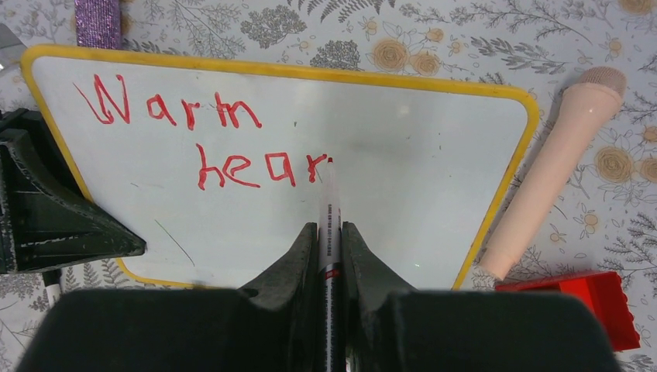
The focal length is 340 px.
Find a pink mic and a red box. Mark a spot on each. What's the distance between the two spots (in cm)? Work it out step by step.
Pink mic: pixel (592, 102), depth ≈ 31.8 cm
Red box: pixel (594, 286), depth ≈ 31.1 cm
Difference in the image plane ≈ 17.4 cm
Depth difference = 31.8 - 31.1 = 0.7 cm
Distance = √(difference in the image plane² + depth difference²) = √(17.4² + 0.7²) = 17.4 cm
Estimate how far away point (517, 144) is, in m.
0.198
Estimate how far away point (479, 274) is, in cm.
33.1
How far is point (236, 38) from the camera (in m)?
0.383
